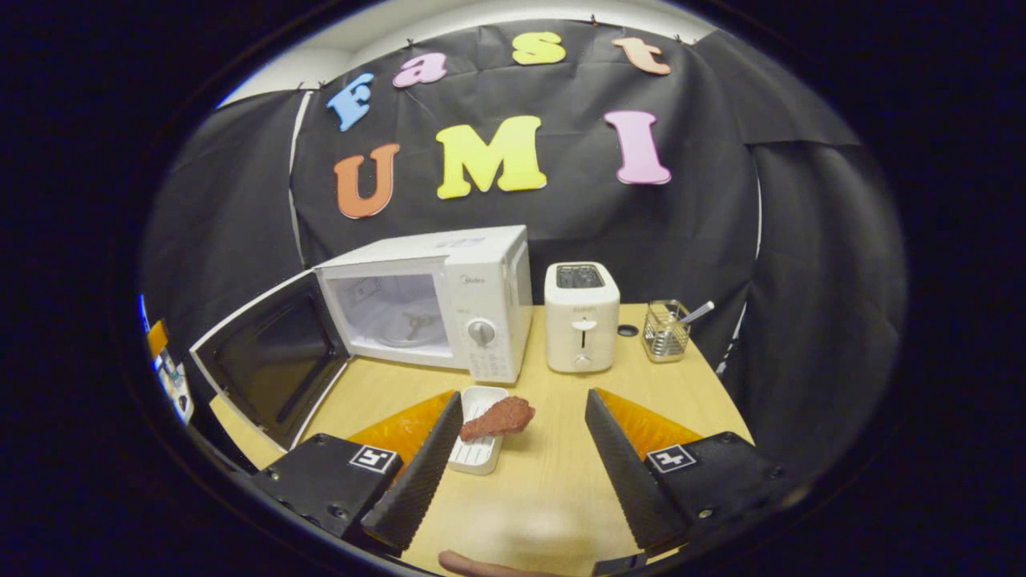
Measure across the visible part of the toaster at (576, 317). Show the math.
Real span ~ 12.1 cm
Edges: (545, 317), (618, 317)
Apparent span = 618 - 545 = 73 px
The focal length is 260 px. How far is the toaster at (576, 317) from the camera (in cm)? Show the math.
Depth = focal length * real span / apparent span = 260 * 12.1 / 73 = 43.1 cm
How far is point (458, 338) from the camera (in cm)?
42.8
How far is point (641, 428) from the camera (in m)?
0.093
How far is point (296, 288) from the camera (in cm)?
37.3
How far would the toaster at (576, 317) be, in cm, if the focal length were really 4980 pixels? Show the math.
Depth = focal length * real span / apparent span = 4980 * 12.1 / 73 = 825.5 cm
